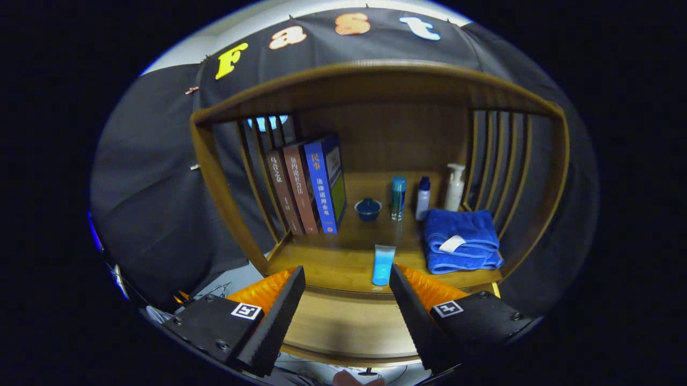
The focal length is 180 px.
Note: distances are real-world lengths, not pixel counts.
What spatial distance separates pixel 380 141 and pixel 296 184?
260 millimetres

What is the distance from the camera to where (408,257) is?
0.369 meters

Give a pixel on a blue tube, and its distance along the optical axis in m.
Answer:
[384,265], 0.352 m

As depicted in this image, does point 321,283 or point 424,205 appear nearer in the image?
point 321,283

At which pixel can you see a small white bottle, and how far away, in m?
[423,199], 0.444 m

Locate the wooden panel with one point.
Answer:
(344, 327)

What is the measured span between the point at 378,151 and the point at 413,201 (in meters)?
0.219

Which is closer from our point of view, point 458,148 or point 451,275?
point 451,275

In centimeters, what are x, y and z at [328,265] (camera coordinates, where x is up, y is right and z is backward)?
(-17.0, -4.6, -37.5)

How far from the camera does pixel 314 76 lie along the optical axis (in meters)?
0.144

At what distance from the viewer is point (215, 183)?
0.211 meters

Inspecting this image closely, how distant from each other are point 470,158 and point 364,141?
12.48 inches

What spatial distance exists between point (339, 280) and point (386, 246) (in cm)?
14.9

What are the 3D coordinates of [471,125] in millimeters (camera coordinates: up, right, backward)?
(241, 345, -358)

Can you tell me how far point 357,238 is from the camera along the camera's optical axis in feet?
1.471

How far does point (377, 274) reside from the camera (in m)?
0.330

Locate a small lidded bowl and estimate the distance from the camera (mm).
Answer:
[368,209], 504 mm

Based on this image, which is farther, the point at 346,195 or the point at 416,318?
the point at 346,195

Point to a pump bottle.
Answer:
(455,186)

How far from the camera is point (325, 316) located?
0.289 metres

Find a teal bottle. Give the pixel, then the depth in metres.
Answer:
(397, 198), 0.456 metres

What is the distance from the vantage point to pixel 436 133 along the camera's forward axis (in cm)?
40.7

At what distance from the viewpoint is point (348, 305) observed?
1.016 ft
